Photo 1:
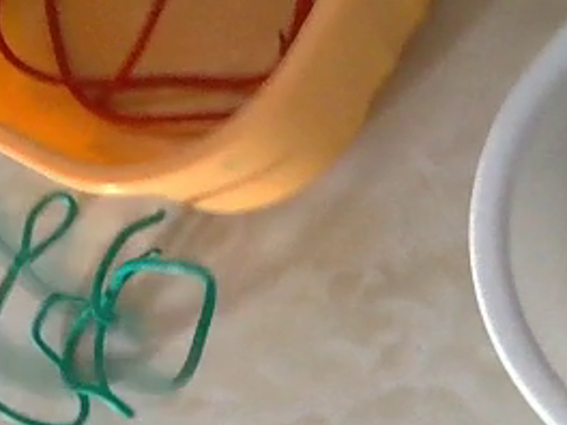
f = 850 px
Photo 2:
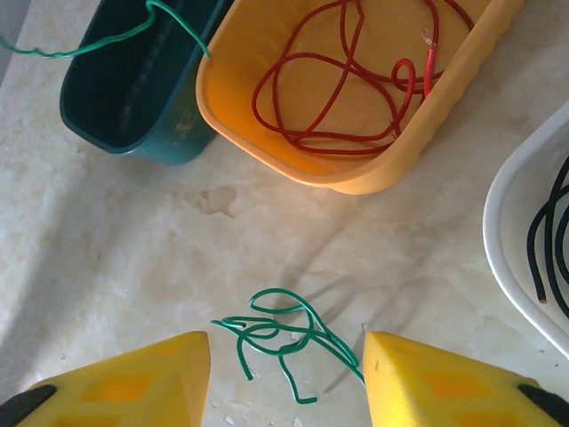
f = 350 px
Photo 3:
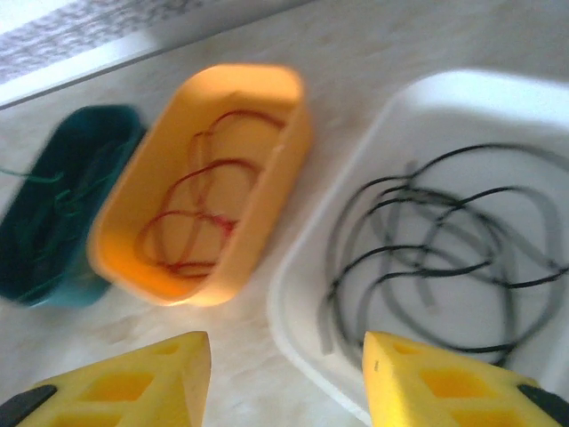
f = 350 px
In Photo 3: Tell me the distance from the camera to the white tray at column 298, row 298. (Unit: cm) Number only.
26.3
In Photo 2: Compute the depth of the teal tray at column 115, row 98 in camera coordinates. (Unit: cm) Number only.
36.0
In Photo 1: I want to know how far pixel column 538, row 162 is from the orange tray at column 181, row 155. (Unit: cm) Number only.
7.2
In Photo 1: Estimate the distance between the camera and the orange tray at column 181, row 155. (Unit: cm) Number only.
18.6
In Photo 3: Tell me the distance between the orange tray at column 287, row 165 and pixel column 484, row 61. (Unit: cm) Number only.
21.6
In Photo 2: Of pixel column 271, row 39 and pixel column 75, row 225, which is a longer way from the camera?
pixel column 75, row 225
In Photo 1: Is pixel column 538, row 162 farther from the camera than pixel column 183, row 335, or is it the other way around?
pixel column 183, row 335
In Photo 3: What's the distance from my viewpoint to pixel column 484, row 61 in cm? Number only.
33.0
